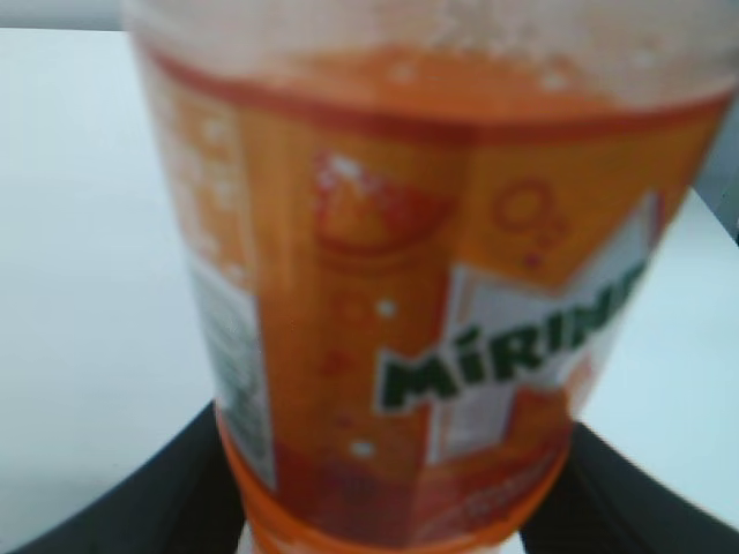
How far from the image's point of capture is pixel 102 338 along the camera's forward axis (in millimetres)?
226

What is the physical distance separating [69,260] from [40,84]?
0.19m

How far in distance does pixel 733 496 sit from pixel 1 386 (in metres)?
0.26

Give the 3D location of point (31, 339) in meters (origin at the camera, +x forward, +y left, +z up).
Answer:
(0.225, 0.132, -0.032)

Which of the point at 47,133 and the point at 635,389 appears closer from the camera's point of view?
the point at 635,389

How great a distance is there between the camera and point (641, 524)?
0.234 ft

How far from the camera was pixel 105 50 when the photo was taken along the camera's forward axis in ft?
1.42

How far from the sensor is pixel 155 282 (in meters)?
0.25

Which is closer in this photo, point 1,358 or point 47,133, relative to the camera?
point 1,358

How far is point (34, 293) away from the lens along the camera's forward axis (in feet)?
0.80

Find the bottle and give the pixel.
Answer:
(404,290)

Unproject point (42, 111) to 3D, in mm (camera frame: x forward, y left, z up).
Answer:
(360, 206, 92)

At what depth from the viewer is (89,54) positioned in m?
0.43

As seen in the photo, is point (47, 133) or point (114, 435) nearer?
point (114, 435)

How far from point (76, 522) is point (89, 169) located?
281 mm

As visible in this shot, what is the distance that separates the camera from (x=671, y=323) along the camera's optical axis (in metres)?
0.25

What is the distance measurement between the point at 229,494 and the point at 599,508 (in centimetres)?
5.9

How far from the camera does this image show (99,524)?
7.2 centimetres
